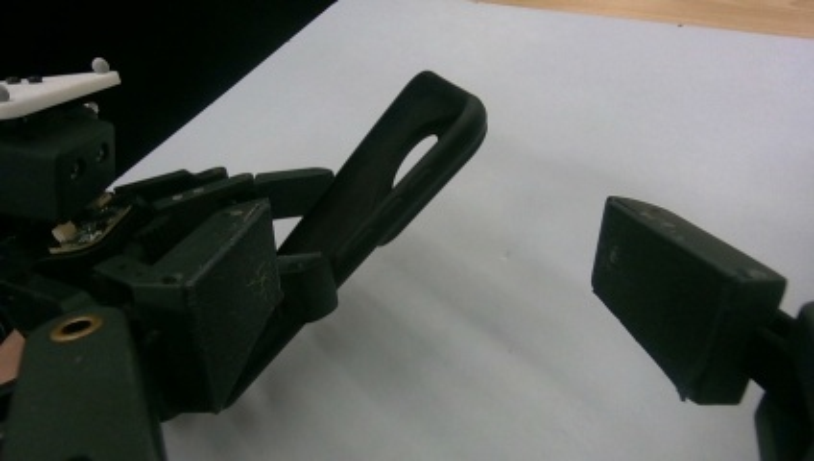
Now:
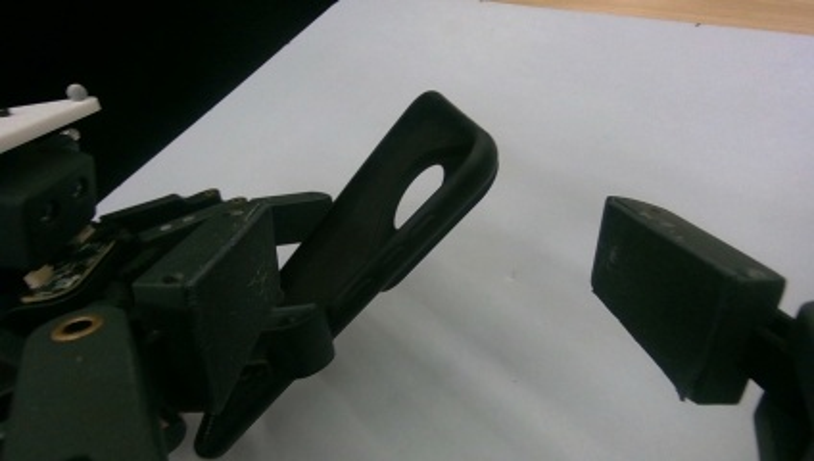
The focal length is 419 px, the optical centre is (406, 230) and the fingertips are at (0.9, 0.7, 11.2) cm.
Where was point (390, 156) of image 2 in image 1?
[390, 128]
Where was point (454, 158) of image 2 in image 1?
[446, 125]
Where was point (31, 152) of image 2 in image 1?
[59, 117]
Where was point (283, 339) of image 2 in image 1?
[292, 284]
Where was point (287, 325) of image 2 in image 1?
[295, 270]
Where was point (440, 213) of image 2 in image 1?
[436, 167]
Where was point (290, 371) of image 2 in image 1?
[300, 316]
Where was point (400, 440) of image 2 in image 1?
[395, 404]
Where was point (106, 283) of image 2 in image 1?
[124, 242]
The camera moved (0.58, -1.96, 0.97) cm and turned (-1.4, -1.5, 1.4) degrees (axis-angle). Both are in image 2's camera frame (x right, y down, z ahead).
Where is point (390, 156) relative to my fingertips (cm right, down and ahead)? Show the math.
Same point in image 1: (390, 128)
Lens distortion: small
With the camera's turn undone = (390, 128) rotated by (1.4, 1.5, -1.4) degrees = (398, 117)
Parallax in y = 117 - 156 = -39 px
Pixels from centre = 117 - 230 = -113 px
Depth = (focal length * move down - pixels from centre * move ahead) / parallax = (419 * (-1.96) - (-113) * 0.97) / (-39) = (-821.24 - (-109.61)) / (-39) = -711.63 / (-39) = 18.2 cm
Right of the camera = (x - centre x) * depth / focal length = (390 - 406) * 18.2 / 419 = -0.7 cm
Down from the camera = (y - centre y) * depth / focal length = (156 - 230) * 18.2 / 419 = -3.2 cm
From the fingertips = (right, down, depth) - fingertips = (-0.7, -3.2, 18.2) - (0.9, 0.7, 11.2) = (-1.6, -3.9, 7.0) cm
Is that point where the fingertips would close? no
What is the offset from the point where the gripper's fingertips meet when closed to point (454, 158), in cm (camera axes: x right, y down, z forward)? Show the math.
Same point in image 1: (446, 125)
Lens distortion: small
With the camera's turn undone = (446, 125) rotated by (1.4, 1.5, -1.4) degrees = (455, 113)
Parallax in y = 113 - 158 = -45 px
Pixels from centre = 113 - 230 = -117 px
Depth = (focal length * move down - pixels from centre * move ahead) / parallax = (419 * (-1.96) - (-117) * 0.97) / (-45) = (-821.24 - (-113.49)) / (-45) = -707.75 / (-45) = 15.7 cm
Right of the camera = (x - centre x) * depth / focal length = (454 - 406) * 15.7 / 419 = 1.8 cm
Down from the camera = (y - centre y) * depth / focal length = (158 - 230) * 15.7 / 419 = -2.7 cm
From the fingertips = (right, down, depth) - fingertips = (1.8, -2.7, 15.7) - (0.9, 0.7, 11.2) = (0.9, -3.4, 4.5) cm
Is that point where the fingertips would close? no
